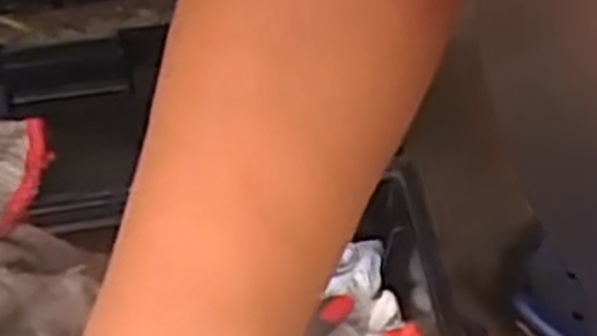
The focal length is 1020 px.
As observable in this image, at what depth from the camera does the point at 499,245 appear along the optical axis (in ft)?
2.112

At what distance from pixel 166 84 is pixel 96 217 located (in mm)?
259

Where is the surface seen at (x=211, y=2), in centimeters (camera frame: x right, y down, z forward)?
(-2.6, -4.9, 30.3)

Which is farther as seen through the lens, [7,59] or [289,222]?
[7,59]

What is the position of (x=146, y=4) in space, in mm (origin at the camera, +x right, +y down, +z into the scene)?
(-111, -119, 748)

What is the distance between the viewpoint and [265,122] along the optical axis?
0.947 feet

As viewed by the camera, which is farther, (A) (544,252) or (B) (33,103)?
(B) (33,103)

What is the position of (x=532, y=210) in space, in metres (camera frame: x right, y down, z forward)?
(0.151, 0.027, 0.650)

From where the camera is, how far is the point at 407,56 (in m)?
0.316

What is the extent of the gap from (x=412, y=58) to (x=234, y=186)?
0.246 ft

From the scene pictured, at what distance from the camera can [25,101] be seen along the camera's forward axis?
698mm

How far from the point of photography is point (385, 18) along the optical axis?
30.5cm

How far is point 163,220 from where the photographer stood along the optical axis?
11.28 inches

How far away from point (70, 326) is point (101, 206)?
0.080m

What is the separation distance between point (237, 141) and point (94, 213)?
27.7 cm

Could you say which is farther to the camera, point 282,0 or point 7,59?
point 7,59

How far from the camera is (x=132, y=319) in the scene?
0.276 meters

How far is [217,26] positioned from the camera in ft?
0.980

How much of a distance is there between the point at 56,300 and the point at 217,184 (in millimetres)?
227

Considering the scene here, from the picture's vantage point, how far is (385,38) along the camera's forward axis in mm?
307

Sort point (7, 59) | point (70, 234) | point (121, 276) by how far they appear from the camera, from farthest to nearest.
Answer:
point (7, 59) > point (70, 234) > point (121, 276)

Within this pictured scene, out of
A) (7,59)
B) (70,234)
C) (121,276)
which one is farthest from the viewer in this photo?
(7,59)

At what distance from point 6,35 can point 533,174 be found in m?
0.381
